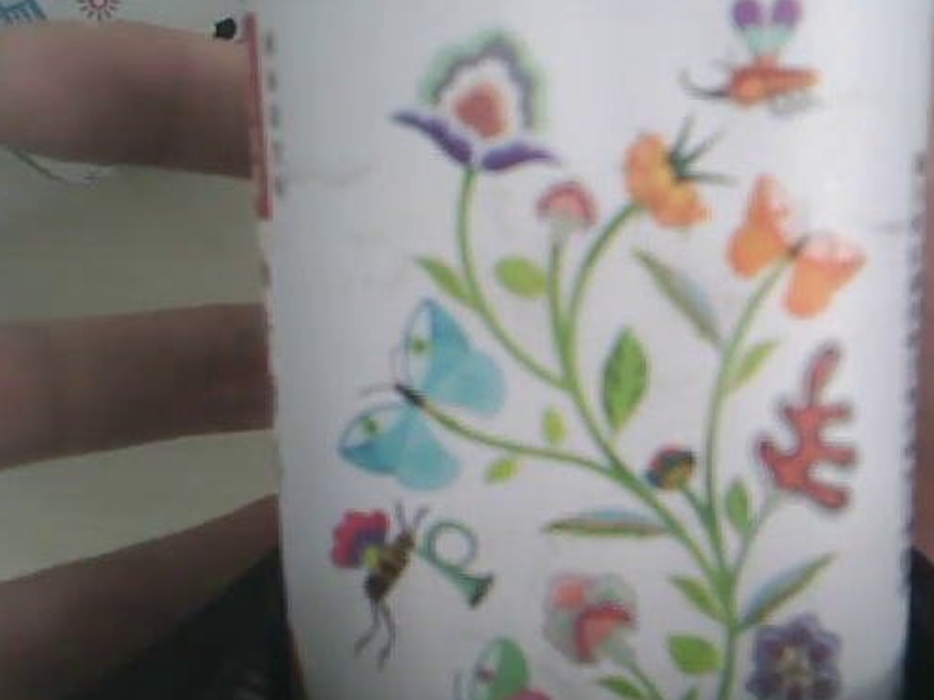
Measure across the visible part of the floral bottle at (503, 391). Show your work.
Actual size ≈ 5.3 cm
Opposite edges: (277, 391), (912, 391)
Apparent size = 912 − 277 = 635 px
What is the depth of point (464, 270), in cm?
6.8
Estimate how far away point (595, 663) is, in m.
0.073
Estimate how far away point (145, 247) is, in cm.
23.1
